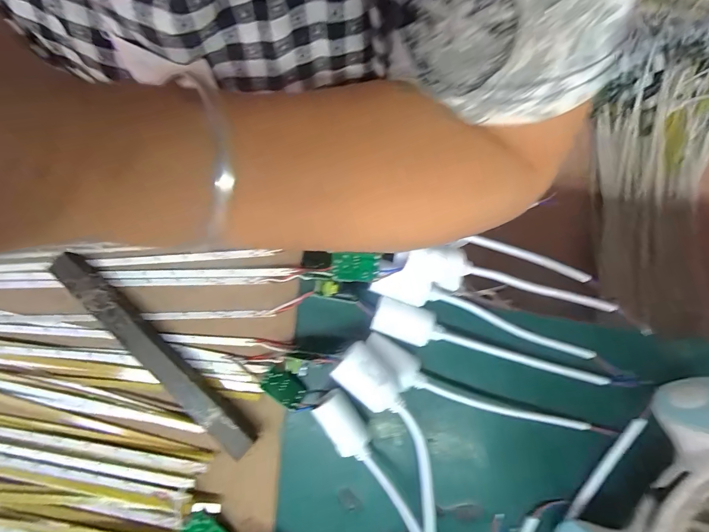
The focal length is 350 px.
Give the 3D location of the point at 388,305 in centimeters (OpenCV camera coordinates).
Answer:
(2.7, 3.1, 27.1)

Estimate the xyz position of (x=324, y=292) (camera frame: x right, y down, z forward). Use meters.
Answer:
(-0.023, 0.021, 0.269)

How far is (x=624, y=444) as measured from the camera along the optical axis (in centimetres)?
25.6

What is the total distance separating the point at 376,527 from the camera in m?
0.279

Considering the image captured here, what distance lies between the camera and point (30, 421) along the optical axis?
274 millimetres

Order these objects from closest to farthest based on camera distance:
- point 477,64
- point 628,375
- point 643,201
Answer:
point 477,64 → point 628,375 → point 643,201

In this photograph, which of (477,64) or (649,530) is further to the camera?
(649,530)

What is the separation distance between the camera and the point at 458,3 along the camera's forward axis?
121 mm

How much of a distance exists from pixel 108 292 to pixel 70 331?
5.1cm

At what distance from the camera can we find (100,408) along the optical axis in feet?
0.912

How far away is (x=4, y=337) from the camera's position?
0.885 ft

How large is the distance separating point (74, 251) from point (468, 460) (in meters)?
0.369

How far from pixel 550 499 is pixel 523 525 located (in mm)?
29

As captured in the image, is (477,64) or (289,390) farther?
(289,390)

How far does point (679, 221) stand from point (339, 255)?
1.145 meters

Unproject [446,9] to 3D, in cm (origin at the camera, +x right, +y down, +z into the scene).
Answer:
(3.3, -9.3, 12.5)

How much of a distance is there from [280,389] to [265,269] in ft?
0.314

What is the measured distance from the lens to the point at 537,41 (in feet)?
0.404

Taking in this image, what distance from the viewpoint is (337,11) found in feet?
0.518

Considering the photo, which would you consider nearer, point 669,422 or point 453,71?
point 453,71

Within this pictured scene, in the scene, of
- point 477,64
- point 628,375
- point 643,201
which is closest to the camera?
point 477,64

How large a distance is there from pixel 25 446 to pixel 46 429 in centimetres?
1.5

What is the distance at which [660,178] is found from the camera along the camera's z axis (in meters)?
0.968
